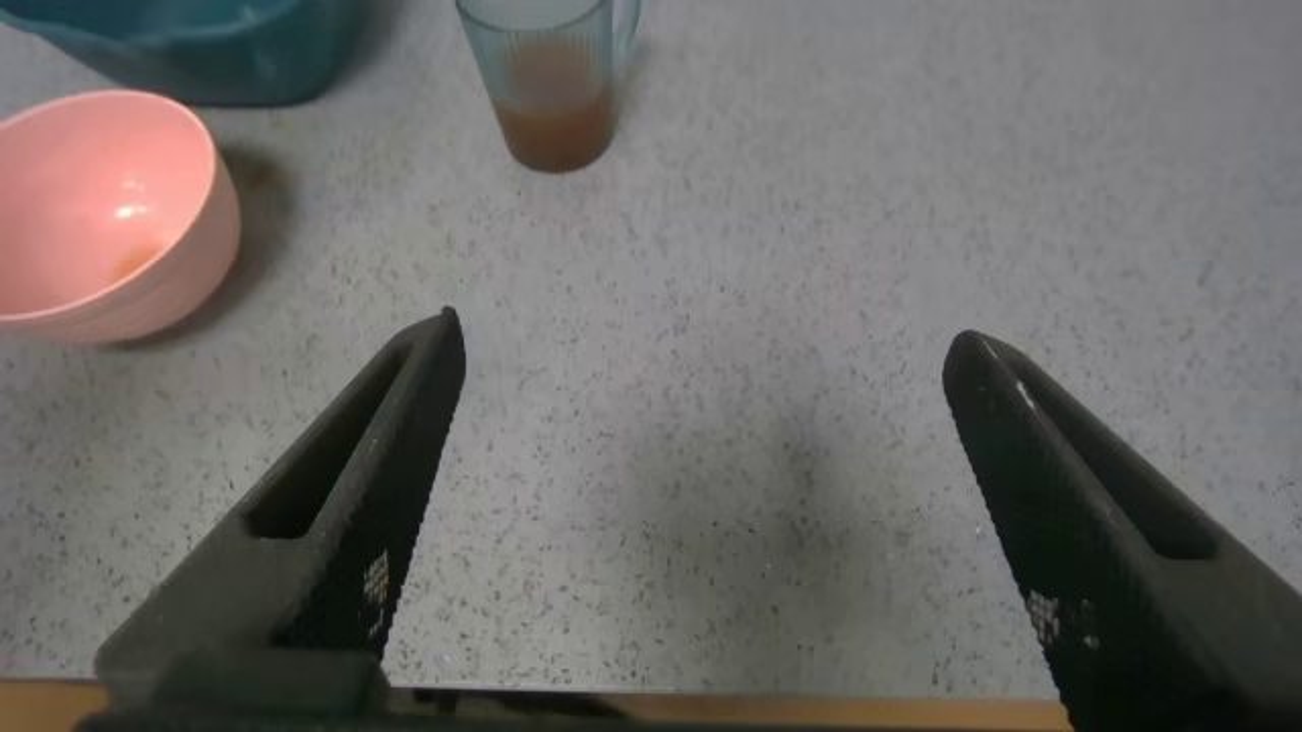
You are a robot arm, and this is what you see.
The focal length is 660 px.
Wider than 4.2 cm? I mean the liquid at (558, 125). Reply YES or NO.

YES

What's the z-distance of the liquid at (558, 125) from the camera?

That's 38.8 cm.

How far away from the viewer does the cup at (550, 43) sit?

It's about 33.7 cm away.

